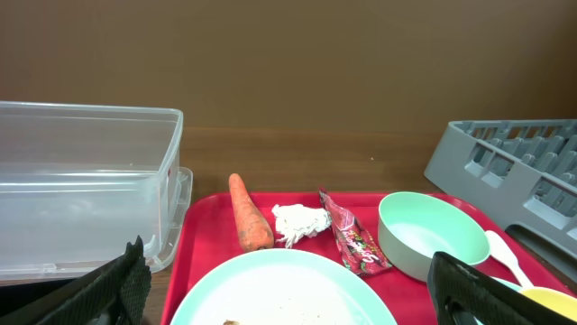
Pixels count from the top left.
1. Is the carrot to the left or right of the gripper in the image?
left
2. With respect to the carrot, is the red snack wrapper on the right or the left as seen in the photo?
right
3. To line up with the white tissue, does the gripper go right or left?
right
